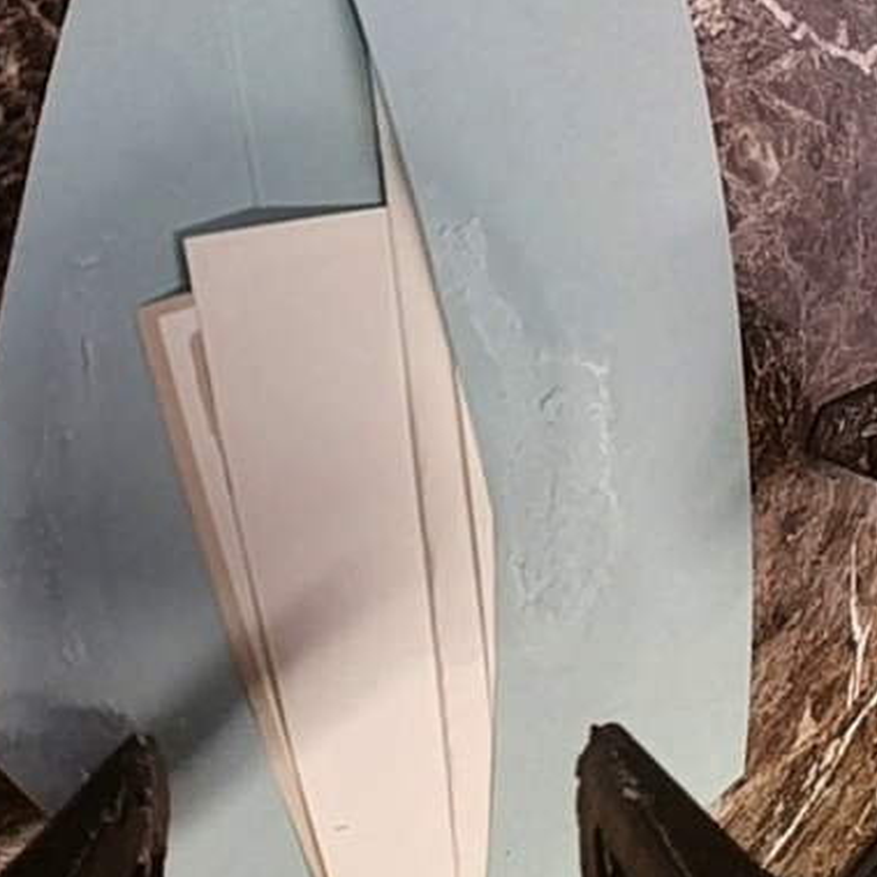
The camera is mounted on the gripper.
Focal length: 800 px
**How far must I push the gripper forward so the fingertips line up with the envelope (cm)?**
8.3

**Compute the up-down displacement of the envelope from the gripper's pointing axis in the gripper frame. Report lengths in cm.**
8.7 up

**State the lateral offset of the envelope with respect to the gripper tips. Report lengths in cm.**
2.7 right

